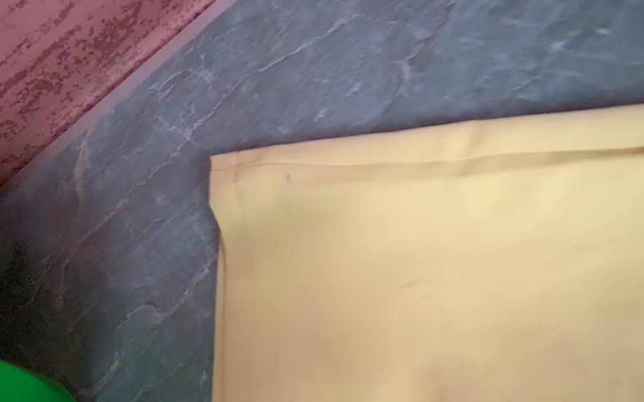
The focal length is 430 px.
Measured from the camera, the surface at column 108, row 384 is 8.4 inches away.
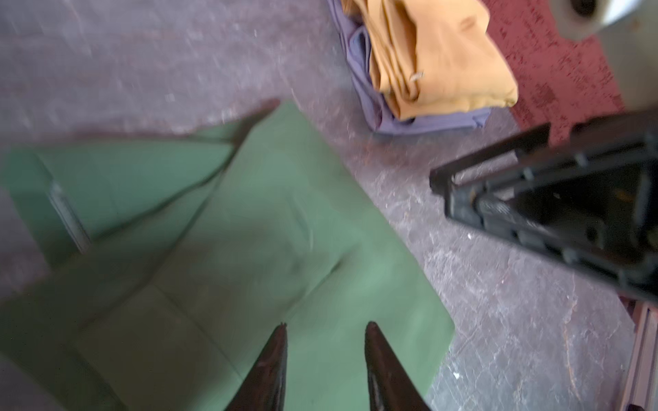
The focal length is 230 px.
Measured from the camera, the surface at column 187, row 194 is 6.0 inches away.
